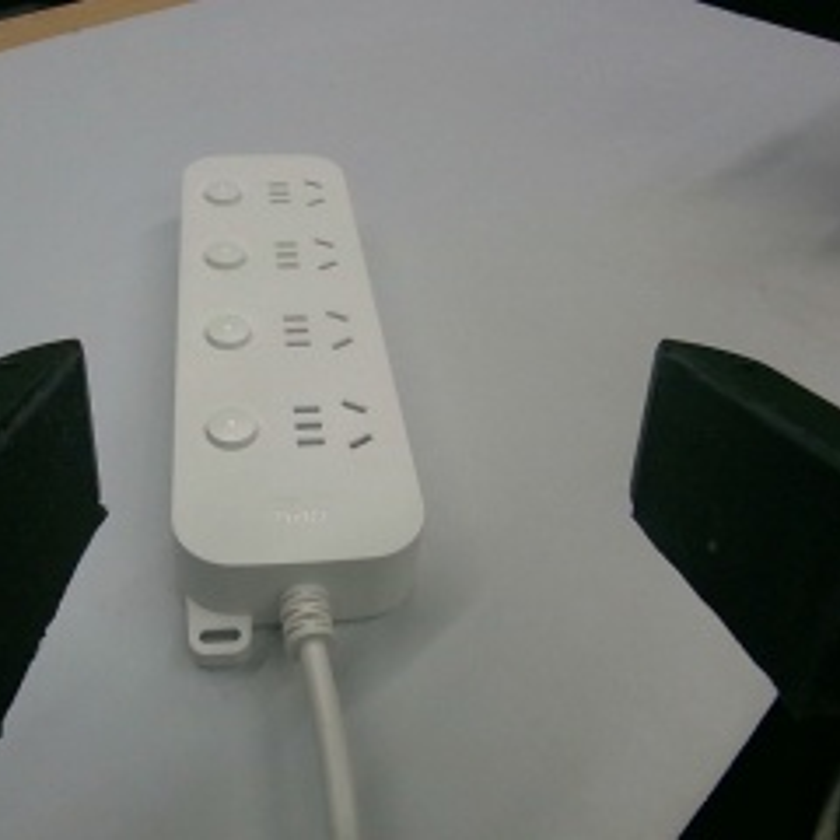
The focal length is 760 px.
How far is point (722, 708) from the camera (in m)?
0.199
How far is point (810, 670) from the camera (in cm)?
7.9
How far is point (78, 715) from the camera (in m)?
0.192
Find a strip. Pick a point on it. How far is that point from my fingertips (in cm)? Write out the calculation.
Where the fingertips would meet: at (383, 433), depth ≈ 11.2 cm
Strip: at (292, 376), depth ≈ 23.5 cm
Ahead = object depth − fingertip depth = 23.5 − 11.2 = 12.3 cm
Right of the fingertips ≈ -1.7 cm
Down from the fingertips ≈ -1.6 cm
Distance = √(ahead² + right² + down²) = √(12.3² + (-1.7)² + (-1.6)²) = 12.5 cm
